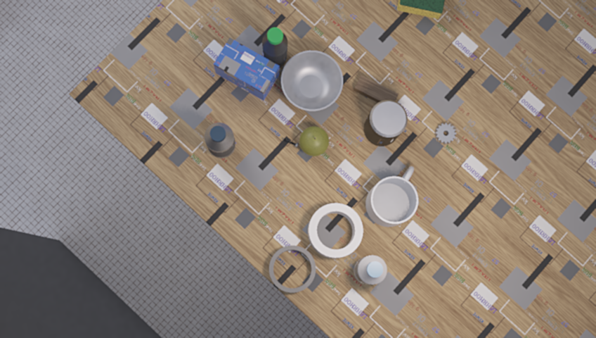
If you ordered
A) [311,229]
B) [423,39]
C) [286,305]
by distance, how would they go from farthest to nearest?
[286,305], [423,39], [311,229]

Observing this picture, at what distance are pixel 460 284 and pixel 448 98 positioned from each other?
386 mm

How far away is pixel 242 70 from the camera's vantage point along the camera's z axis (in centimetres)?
156.3

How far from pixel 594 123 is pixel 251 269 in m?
1.20

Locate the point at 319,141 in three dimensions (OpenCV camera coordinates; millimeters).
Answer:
(43, -54, 1564)

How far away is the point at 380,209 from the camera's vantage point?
1.60 meters

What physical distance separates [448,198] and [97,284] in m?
1.18

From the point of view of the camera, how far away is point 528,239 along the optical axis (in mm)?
1606

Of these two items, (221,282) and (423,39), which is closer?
(423,39)

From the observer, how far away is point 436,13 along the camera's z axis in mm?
1636

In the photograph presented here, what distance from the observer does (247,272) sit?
2.47m

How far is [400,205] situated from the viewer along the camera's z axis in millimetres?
1602

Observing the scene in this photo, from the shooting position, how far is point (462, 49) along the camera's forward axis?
1.66 meters

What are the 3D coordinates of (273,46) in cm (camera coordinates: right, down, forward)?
(-4.7, -23.6, 151.7)

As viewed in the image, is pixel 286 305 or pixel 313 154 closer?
pixel 313 154

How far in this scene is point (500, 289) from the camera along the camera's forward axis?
1.59m

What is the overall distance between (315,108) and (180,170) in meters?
0.30
